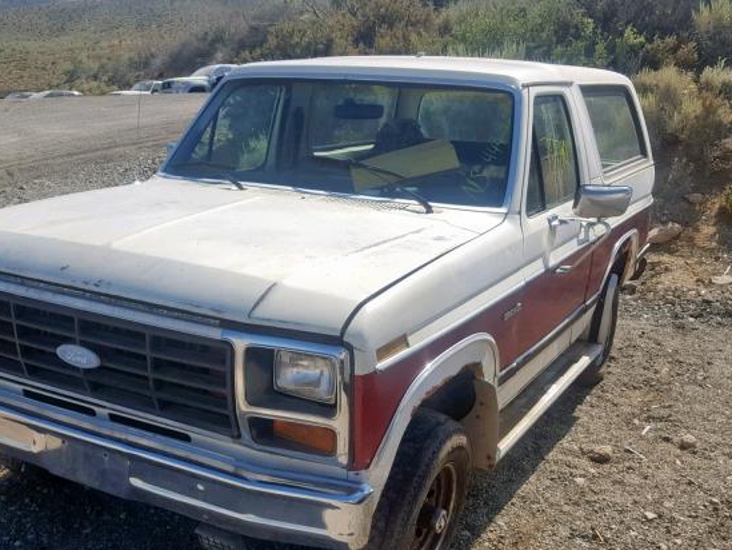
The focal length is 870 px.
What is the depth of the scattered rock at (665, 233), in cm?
885.2
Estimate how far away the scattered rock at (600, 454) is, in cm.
465.8
